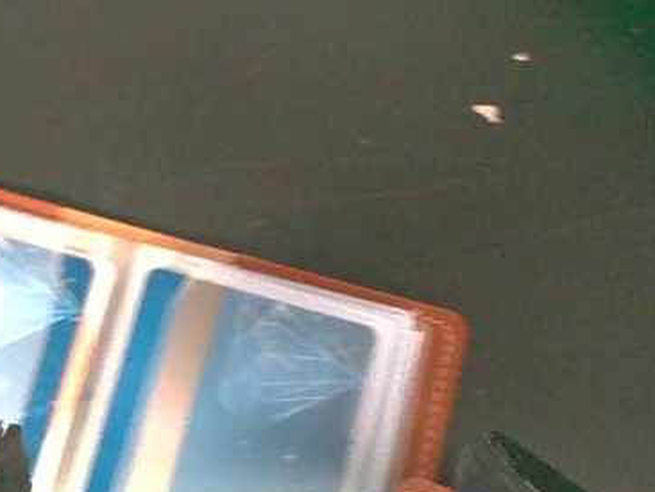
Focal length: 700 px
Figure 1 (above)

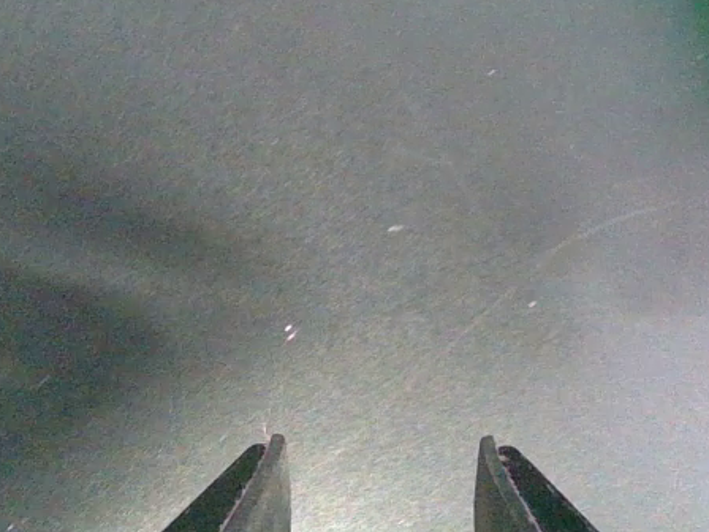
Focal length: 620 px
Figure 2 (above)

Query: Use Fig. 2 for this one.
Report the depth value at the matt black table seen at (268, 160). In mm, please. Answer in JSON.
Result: {"value_mm": 131}
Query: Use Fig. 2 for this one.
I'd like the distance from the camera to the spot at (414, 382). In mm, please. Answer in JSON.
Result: {"value_mm": 151}
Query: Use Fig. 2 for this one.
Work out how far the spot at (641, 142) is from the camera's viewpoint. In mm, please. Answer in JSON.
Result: {"value_mm": 210}
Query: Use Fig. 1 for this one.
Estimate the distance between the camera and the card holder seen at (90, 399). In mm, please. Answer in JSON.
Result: {"value_mm": 157}
